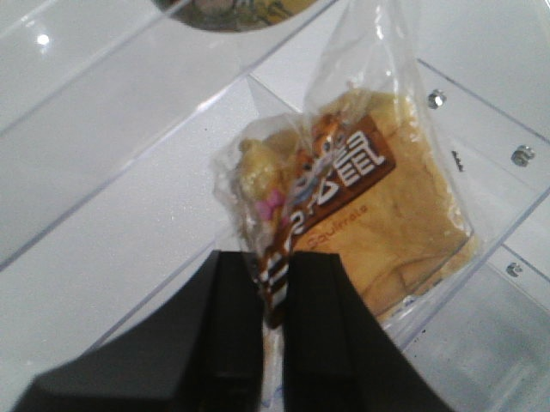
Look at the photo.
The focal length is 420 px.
Estimate depth: point 92,109.

37.4 cm.

Need depth of point 51,237 from the camera.

32.3 cm.

How much deeper does point 329,217 sit in the image than point 82,359?

6.9 cm.

I'd like to know which is nearer the camera: point 514,265 or point 461,93.

Point 514,265.

Give the depth of point 79,99 relative to the camera.

38.1 cm.

Give me the direct distance from point 79,99 to point 51,237.

13.0 cm.

distance from point 92,109 to point 461,93?

31.0 cm.

